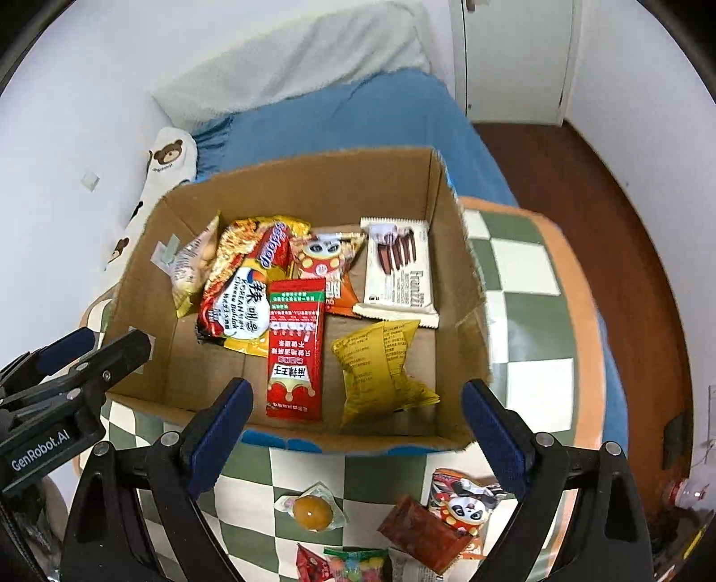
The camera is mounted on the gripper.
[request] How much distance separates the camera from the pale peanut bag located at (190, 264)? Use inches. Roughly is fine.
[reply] 12
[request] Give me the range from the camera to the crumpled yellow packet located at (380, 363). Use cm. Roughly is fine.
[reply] 23
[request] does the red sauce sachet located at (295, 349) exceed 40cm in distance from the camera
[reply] Nope.
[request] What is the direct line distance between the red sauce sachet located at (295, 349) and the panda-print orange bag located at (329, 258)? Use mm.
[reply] 98
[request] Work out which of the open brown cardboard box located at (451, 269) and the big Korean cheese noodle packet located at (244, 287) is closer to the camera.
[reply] open brown cardboard box
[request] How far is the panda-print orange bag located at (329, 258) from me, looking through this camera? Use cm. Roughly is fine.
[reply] 28
